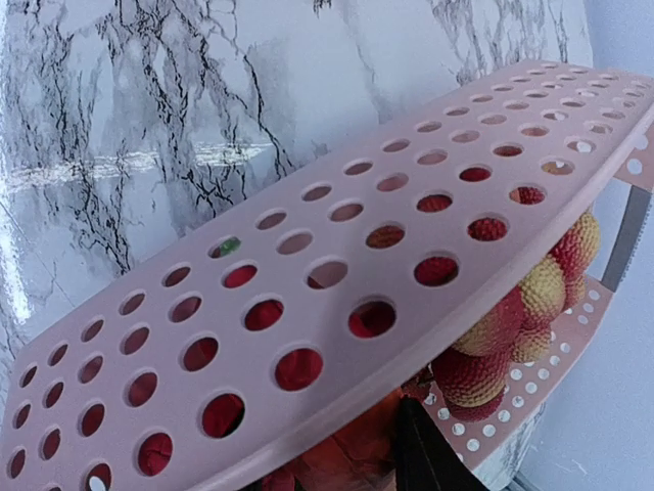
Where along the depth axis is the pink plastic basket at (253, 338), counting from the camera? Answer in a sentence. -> It's 68mm away.
